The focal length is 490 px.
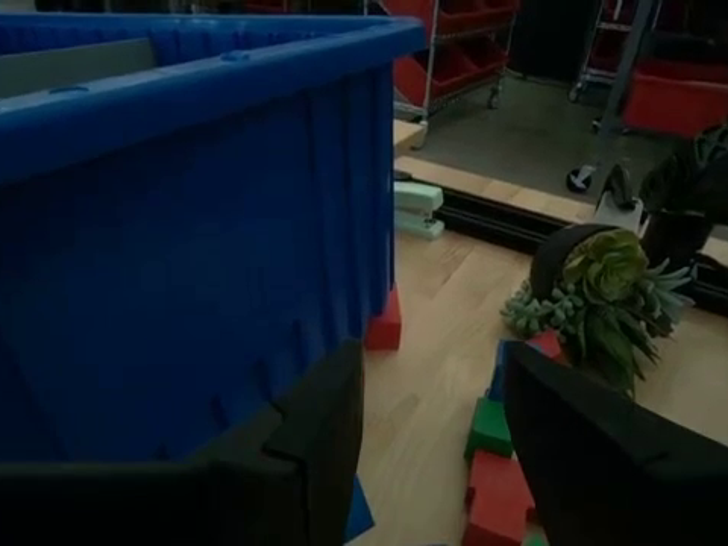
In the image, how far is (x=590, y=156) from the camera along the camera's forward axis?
106.25 inches

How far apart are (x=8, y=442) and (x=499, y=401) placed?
0.876ft

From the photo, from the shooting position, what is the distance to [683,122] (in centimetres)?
193.2

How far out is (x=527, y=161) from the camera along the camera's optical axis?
2.652m

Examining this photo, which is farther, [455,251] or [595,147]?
[595,147]

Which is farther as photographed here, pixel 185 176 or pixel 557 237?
pixel 557 237

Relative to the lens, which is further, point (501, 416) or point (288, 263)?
point (501, 416)

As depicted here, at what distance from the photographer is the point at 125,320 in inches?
6.44

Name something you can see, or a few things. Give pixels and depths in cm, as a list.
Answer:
- small green succulent [602, 296]: 37.4 cm

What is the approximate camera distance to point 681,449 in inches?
2.31

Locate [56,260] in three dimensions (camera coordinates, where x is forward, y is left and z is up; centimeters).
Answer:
(13.9, 8.4, 0.4)

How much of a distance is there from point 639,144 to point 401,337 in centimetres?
304.5

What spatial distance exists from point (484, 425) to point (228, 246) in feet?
0.659

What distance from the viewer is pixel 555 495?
3.11 inches

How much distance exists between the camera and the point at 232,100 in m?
0.167

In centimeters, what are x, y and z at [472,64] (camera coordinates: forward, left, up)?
(299.6, -67.1, 128.8)

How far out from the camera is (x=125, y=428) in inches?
7.32

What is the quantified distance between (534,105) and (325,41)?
378.7 centimetres
